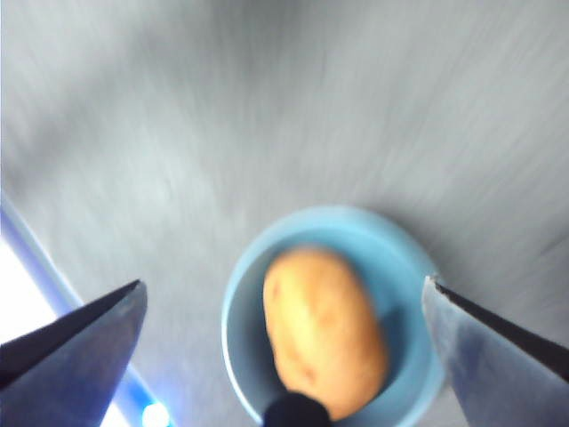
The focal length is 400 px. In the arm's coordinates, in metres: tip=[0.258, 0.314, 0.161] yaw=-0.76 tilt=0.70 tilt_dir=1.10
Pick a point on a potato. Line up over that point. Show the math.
Potato: pixel (324, 334)
Going straight down, the gripper lands at: (327, 306)
Error right in the picture ≈ -0.002 m
Error up in the picture ≈ -0.014 m
Picture right, in the arm's axes = (cos(yaw), sin(yaw)) = (cos(-0.76), sin(-0.76)) = (0.725, -0.689)
Picture up, in the arm's axes = (-sin(yaw), cos(yaw)) = (0.689, 0.725)
Move = error right · picture right + error up · picture up = -0.002 · (0.725, -0.689) + (-0.014) · (0.689, 0.725) = (-0.011, -0.009) m
Goal = tip + move = (0.258, 0.314) + (-0.011, -0.009) = (0.247, 0.305) m
Distance to move = √((-0.011)² + (-0.009)²) = 0.014 m
Already lined up (within 0.02 m)? 0.014 < 0.02, so yes
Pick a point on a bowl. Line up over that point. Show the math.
Bowl: pixel (245, 294)
Going straight down, the gripper lands at: (327, 306)
Error right in the picture ≈ -0.050 m
Error up in the picture ≈ 0.008 m
Picture right, in the arm's axes = (cos(yaw), sin(yaw)) = (cos(-0.76), sin(-0.76)) = (0.725, -0.689)
Picture up, in the arm's axes = (-sin(yaw), cos(yaw)) = (0.689, 0.725)
Move = error right · picture right + error up · picture up = -0.050 · (0.725, -0.689) + 0.008 · (0.689, 0.725) = (-0.031, 0.040) m
Goal = tip + move = (0.258, 0.314) + (-0.031, 0.040) = (0.227, 0.354) m
Distance to move = √((-0.031)² + 0.040²) = 0.051 m
Already lined up (within 0.02 m)? 0.051 ≥ 0.02, so no
